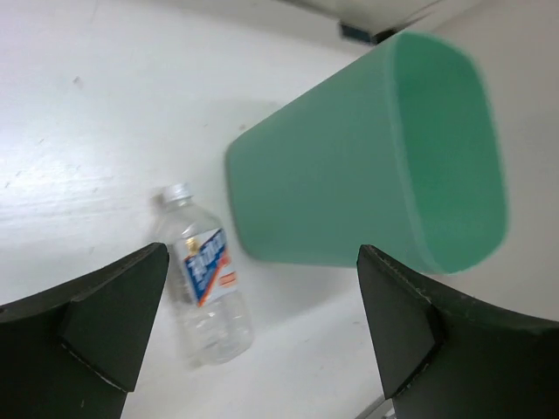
front-most of the spot at pixel (89,152), the spot at pixel (176,181): the spot at pixel (89,152)
the spot at pixel (362,328) to the spot at pixel (244,381) straight line: 23.9 centimetres
the spot at pixel (160,131) or the spot at pixel (362,328) in front: the spot at pixel (160,131)
distance between the spot at pixel (89,152) and the spot at pixel (160,131): 8.2 centimetres
viewer distance to the spot at pixel (424,219): 42.9 centimetres
viewer distance to the spot at pixel (244,381): 43.2 centimetres
